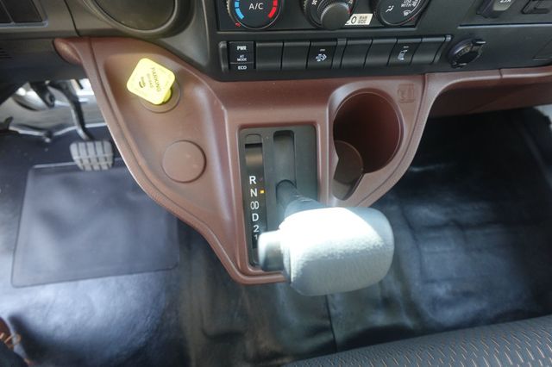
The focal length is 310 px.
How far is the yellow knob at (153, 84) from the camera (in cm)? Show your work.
Edges: (130, 74), (171, 95)
Physical size ≈ 5.6 cm
Apparent size = √((171 − 130)² + (95 − 74)²) = 46 px
Depth = focal length × physical size / apparent size = 310 × 5.6 / 46 = 37.7 cm
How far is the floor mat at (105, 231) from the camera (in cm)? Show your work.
Edges: (18, 225), (176, 225)
Physical size ≈ 40.1 cm
Apparent size = 176 − 18 = 158 px
Depth = focal length × physical size / apparent size = 310 × 40.1 / 158 = 78.7 cm
